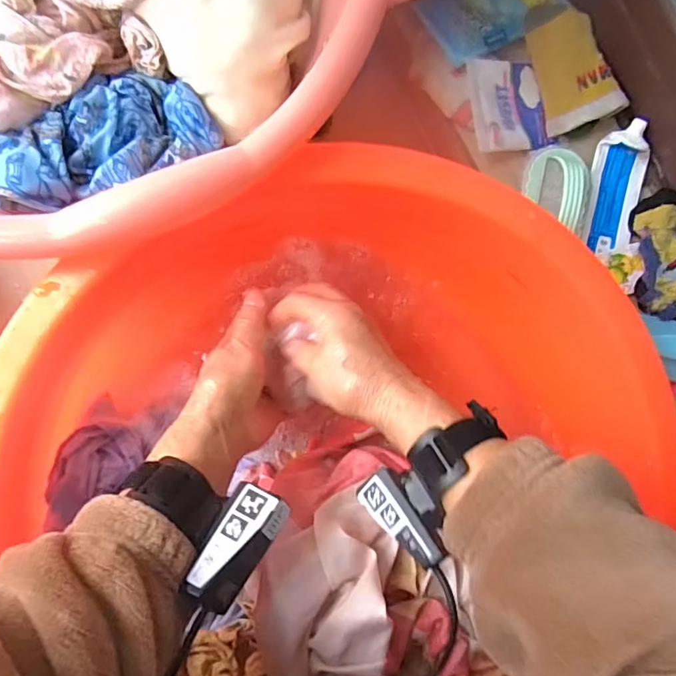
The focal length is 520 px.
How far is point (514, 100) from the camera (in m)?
0.453
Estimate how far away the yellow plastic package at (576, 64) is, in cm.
45.7
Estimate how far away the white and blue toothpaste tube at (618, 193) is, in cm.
47.4
